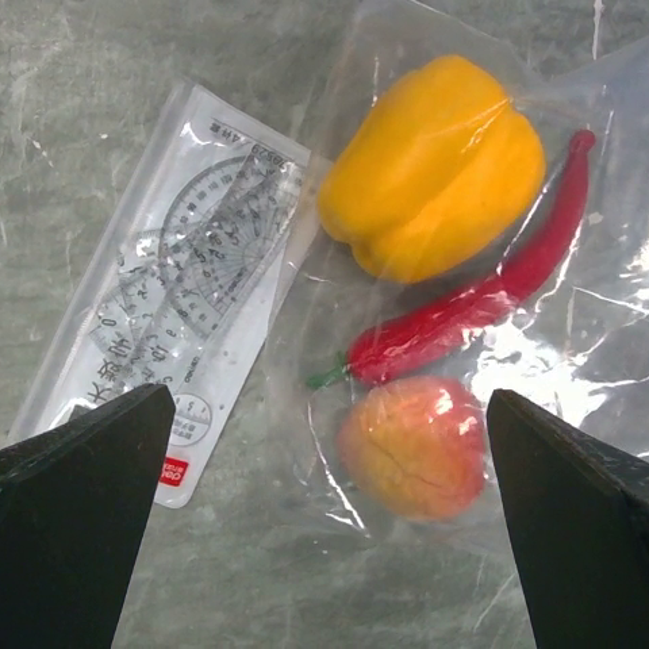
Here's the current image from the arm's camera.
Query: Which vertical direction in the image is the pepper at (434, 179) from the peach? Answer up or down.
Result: up
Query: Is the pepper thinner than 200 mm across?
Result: yes
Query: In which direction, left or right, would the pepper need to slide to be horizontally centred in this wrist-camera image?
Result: left
